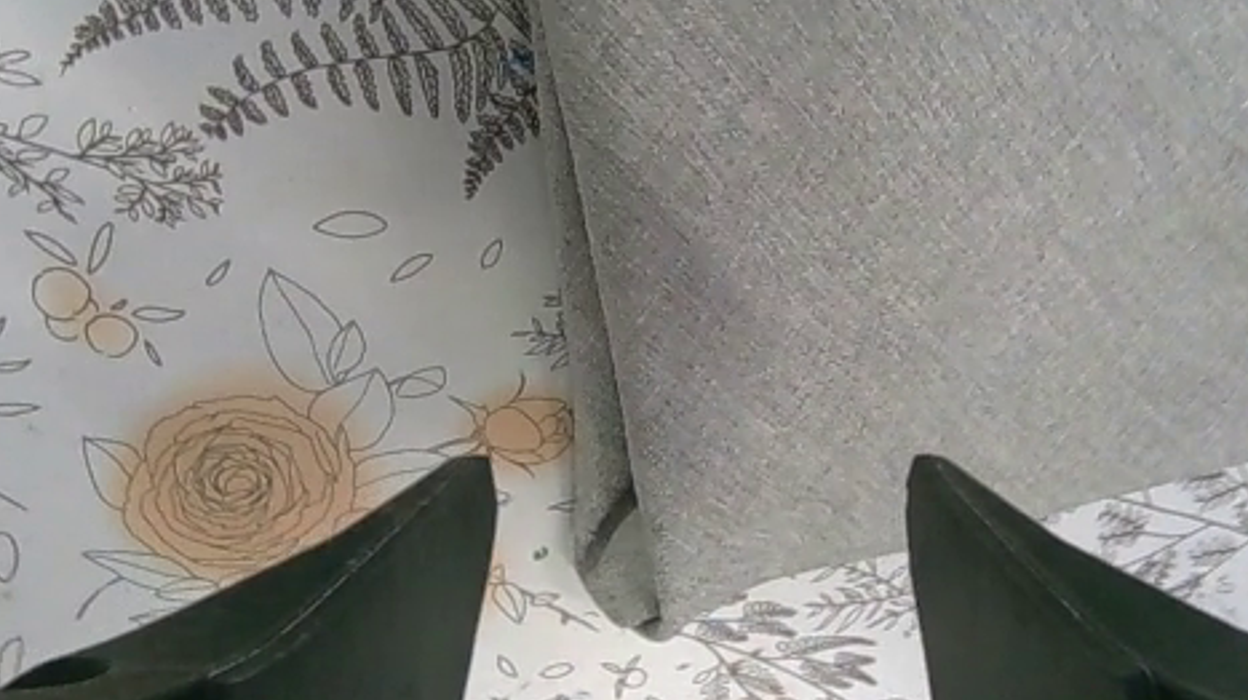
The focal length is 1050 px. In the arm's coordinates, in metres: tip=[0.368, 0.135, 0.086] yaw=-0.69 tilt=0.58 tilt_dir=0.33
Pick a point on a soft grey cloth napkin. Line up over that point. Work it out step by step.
Soft grey cloth napkin: pixel (1054, 76)
Spot straight below the gripper: (626, 372)
Error right in the image: about 0.096 m
Error up in the image: about 0.044 m
Image right, in the arm's axes = (cos(yaw), sin(yaw)) = (cos(-0.69), sin(-0.69)) = (0.771, -0.637)
Image up, in the arm's axes = (-sin(yaw), cos(yaw)) = (0.637, 0.771)
Move = error right * image right + error up * image up = 0.096 * (0.771, -0.637) + 0.044 * (0.637, 0.771) = (0.102, -0.027) m
Goal = tip + move = (0.368, 0.135) + (0.102, -0.027) = (0.470, 0.108) m
Distance to move = sqrt(0.102^2 + (-0.027)^2) = 0.106 m
Lined up before moving (within 0.02 m)? 0.106 >= 0.02, so no
